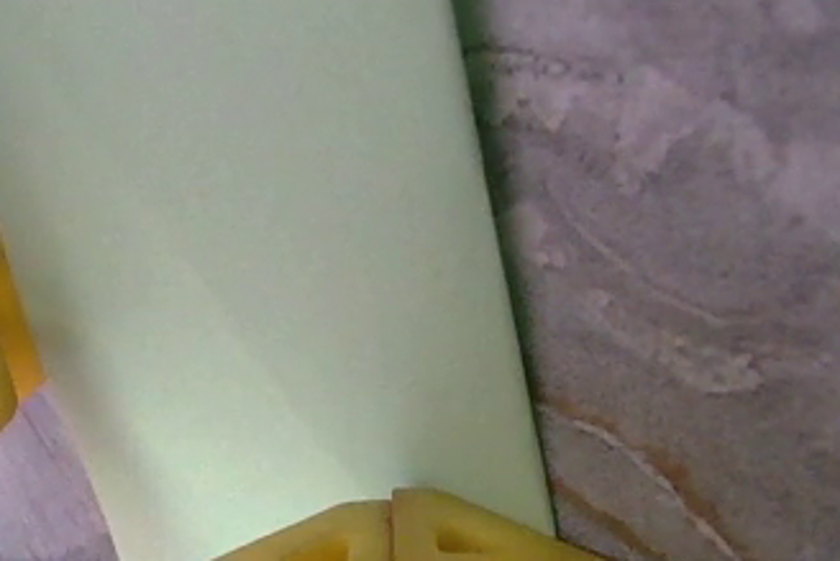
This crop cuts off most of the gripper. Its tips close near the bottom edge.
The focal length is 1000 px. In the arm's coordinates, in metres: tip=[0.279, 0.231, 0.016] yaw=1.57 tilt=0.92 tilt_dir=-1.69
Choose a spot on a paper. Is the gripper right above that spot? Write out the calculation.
Paper: at (175, 11)
Going straight down, the gripper lands at: (427, 527)
Offset right in the picture ≈ -0.025 m
Offset up in the picture ≈ 0.048 m
Picture right, in the arm's axes = (cos(yaw), sin(yaw)) = (cos(1.57), sin(1.57)) = (0.001, 1.000)
Picture up, in the arm's axes = (-sin(yaw), cos(yaw)) = (-1.000, 0.001)
Move = offset right × picture right + offset up × picture up = -0.025 × (0.001, 1.000) + 0.048 × (-1.000, 0.001) = (-0.048, -0.025) m
New position = tip + move = (0.279, 0.231) + (-0.048, -0.025) = (0.231, 0.206) m
Length of the move = √((-0.048)² + (-0.025)²) = 0.054 m
Lined up (within 0.02 m)? 0.054 ≥ 0.02, so no
